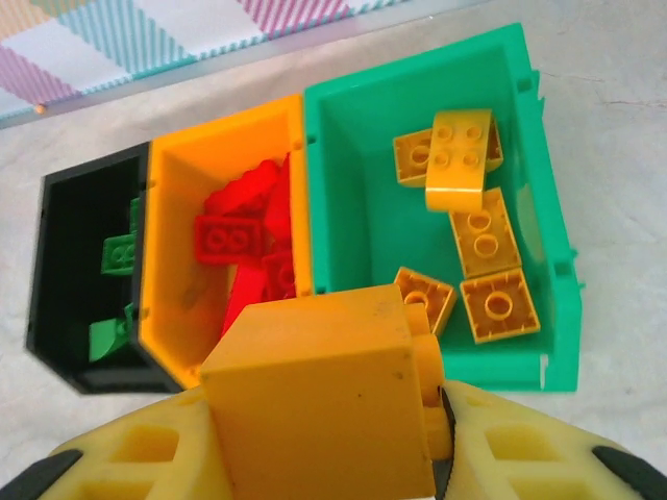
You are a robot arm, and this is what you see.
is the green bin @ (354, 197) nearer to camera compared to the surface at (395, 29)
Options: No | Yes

Yes

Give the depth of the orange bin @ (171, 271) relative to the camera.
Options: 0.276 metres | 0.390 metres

0.276 metres

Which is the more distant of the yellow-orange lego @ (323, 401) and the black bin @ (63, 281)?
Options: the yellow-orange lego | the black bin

the black bin

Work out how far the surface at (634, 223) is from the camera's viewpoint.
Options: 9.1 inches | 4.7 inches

9.1 inches

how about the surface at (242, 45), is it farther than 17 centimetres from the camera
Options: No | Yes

Yes

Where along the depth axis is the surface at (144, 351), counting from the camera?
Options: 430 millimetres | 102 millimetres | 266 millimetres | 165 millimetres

266 millimetres

